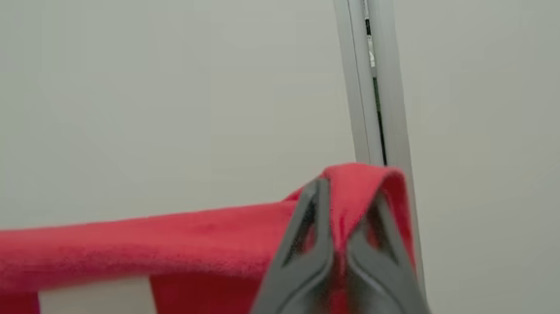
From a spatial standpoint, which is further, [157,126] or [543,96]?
[157,126]

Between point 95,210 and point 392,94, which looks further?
point 95,210

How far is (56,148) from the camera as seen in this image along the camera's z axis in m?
0.730

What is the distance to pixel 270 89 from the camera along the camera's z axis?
622mm

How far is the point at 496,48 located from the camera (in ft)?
1.760

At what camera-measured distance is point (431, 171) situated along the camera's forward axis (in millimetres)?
591

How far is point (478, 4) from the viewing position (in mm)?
529

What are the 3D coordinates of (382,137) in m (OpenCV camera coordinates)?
(0.131, -0.026, 0.602)

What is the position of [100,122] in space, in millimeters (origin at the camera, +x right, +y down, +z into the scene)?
(-247, -48, 692)

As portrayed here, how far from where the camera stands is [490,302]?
589 mm

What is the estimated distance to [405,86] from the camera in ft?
1.906

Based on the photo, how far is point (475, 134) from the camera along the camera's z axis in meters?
0.563

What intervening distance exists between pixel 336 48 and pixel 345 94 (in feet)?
0.188

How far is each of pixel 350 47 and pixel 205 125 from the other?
0.223 metres

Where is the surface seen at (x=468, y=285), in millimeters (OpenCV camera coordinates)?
(243, 167, 597)

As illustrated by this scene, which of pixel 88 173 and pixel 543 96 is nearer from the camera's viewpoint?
pixel 543 96

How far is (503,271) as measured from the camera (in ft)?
1.898

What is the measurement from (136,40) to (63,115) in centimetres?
15.9

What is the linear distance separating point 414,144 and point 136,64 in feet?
1.260

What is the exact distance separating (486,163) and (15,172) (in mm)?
682

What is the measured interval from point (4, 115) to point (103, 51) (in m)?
0.197
